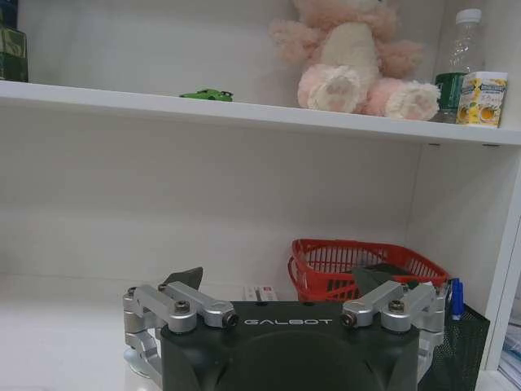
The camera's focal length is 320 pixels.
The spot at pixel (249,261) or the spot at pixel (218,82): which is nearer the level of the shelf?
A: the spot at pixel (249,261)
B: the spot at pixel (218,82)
A
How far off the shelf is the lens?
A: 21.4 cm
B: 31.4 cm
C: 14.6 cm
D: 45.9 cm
B
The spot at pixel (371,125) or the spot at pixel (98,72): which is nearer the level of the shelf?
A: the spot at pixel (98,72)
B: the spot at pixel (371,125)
B
